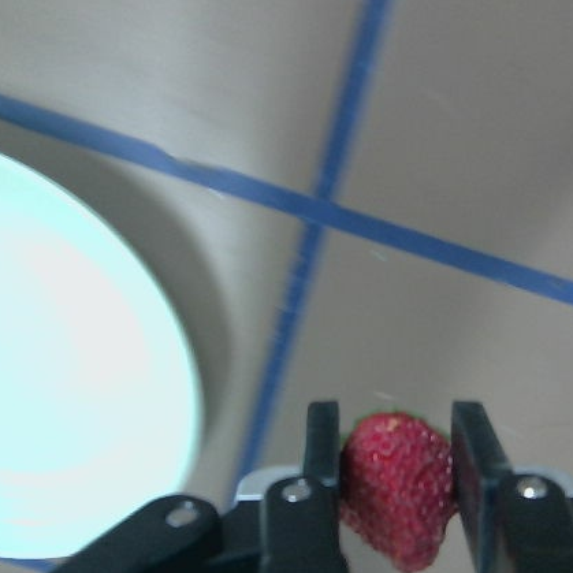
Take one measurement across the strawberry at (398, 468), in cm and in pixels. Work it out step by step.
Real size ≈ 3.3 cm
Opposite edges: (396, 566), (400, 412)
Apparent size = √((400 − 396)² + (566 − 412)²) = 154 px
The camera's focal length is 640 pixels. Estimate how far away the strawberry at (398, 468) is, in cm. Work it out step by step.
Distance = focal length × real size ÷ apparent size = 640 × 3.3 ÷ 154 = 13.7 cm
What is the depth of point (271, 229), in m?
0.26
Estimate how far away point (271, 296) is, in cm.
26.8
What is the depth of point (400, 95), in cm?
23.2
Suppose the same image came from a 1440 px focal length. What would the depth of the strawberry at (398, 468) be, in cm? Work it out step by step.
Distance = focal length × real size ÷ apparent size = 1440 × 3.3 ÷ 154 = 30.9 cm
